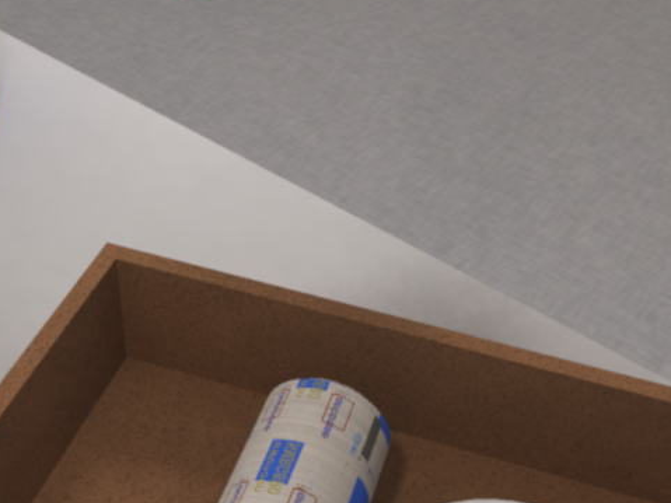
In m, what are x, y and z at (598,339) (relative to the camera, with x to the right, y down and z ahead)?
(0.404, 0.135, 1.579)

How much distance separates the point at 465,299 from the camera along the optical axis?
627 mm

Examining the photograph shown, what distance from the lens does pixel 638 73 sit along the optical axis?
2202 millimetres

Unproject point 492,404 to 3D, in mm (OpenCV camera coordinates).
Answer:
(77, 75, 507)

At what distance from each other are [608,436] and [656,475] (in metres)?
0.033

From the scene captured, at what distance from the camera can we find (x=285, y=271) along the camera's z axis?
63.7 cm

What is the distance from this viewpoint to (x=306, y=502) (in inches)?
16.80

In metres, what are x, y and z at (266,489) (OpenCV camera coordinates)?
(-0.029, 0.099, 0.430)

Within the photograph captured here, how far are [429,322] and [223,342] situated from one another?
0.134 meters

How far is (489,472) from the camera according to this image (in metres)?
0.524

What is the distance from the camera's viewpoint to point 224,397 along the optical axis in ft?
1.814

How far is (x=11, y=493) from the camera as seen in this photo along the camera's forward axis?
47.2 centimetres

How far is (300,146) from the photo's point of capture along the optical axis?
1.924 metres

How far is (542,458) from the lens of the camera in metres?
0.521

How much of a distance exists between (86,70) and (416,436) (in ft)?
5.564
